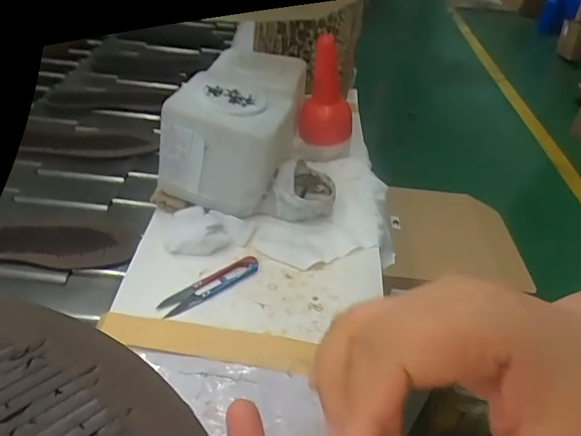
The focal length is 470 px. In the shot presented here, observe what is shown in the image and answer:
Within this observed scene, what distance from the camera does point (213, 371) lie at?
375 millimetres

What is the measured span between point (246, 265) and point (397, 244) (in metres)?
0.442

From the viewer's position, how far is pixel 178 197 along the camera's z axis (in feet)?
1.690

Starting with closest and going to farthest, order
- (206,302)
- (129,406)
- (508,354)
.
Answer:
(508,354), (129,406), (206,302)

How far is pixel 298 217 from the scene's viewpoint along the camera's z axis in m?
0.514

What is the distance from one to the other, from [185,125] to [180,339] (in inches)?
7.96

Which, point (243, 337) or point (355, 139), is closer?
point (243, 337)

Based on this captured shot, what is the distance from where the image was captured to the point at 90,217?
0.590m

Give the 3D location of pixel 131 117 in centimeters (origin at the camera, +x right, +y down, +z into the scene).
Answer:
(-24.9, -15.7, 73.0)

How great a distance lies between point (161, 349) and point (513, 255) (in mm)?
720

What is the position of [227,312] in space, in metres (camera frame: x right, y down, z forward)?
(-0.057, 0.085, 0.421)

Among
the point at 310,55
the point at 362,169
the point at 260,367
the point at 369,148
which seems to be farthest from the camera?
the point at 369,148

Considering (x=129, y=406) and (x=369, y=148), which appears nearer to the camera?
(x=129, y=406)

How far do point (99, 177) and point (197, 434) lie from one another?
52.4 centimetres

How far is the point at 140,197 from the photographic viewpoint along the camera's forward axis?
606 mm

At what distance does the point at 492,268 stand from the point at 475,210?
0.456ft

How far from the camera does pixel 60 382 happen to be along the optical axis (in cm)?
19.3

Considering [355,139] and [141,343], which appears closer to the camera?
[141,343]

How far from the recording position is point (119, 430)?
0.185 meters

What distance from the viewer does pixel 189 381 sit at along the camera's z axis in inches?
14.65

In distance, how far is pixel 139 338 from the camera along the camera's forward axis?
396 mm

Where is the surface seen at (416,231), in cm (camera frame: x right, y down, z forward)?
(22.4, 2.3, 82.9)

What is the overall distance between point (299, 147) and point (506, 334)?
47.0 cm
